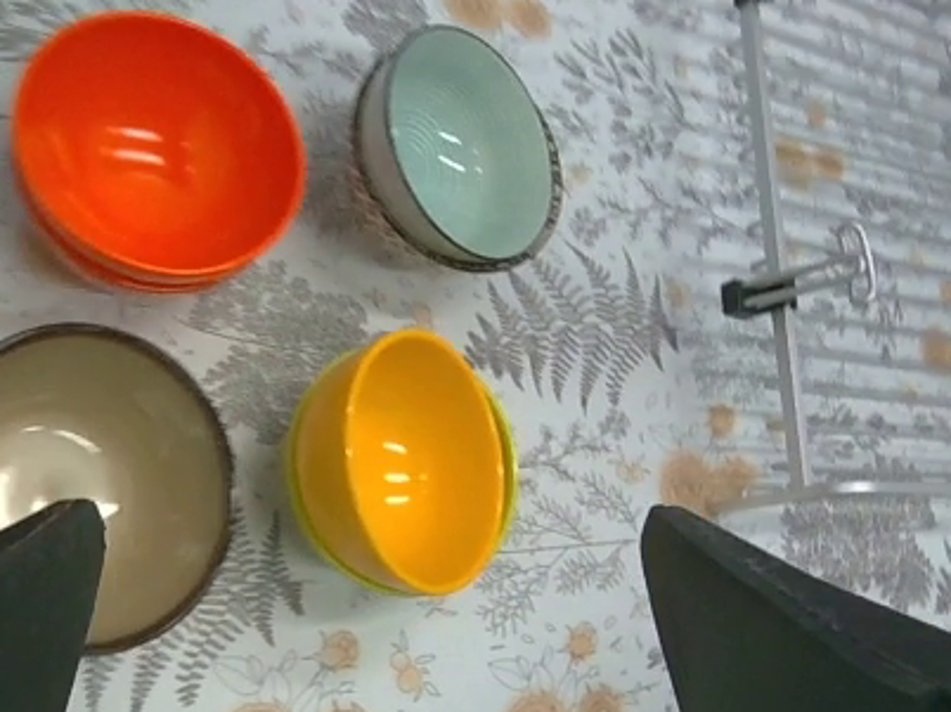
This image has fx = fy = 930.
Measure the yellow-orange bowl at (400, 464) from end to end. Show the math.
Real size ≈ 10.6 cm
Opposite edges: (399, 332), (399, 587)
Size in pixels = 587 - 332 = 255 px
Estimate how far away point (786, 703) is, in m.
0.099
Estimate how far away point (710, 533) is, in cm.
12.6
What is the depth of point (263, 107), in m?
0.385
